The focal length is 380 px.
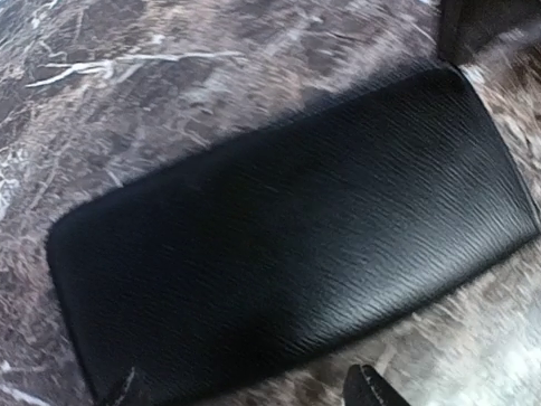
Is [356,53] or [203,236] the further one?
[356,53]

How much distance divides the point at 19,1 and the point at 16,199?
22.9 centimetres

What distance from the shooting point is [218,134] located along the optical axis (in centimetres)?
20.9

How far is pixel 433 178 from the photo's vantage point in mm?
151

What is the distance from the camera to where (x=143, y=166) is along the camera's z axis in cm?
21.0

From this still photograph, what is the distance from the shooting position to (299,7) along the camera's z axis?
0.759ft

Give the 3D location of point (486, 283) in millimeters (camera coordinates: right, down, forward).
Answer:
(107, 40, 167)

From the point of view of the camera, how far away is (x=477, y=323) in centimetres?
16.2

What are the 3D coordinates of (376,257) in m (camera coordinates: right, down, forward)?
(0.042, 0.022, 0.148)

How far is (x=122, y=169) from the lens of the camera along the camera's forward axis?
8.30 inches

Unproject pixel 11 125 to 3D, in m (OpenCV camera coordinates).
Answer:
(-0.192, -0.056, 0.236)

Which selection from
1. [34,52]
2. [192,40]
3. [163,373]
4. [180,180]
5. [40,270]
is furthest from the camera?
[34,52]

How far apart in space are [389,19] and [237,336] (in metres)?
0.21

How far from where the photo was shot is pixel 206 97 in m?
0.22

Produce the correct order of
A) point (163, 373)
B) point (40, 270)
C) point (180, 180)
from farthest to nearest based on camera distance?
point (40, 270), point (180, 180), point (163, 373)

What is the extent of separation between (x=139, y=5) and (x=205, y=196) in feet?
0.62

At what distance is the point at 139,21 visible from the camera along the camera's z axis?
24.8 centimetres

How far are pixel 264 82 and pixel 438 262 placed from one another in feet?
0.45

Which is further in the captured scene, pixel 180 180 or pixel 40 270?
pixel 40 270

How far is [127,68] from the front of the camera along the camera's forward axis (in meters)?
0.23

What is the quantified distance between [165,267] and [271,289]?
0.04 m

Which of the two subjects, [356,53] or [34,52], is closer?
[356,53]

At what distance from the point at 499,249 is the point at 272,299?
99 mm
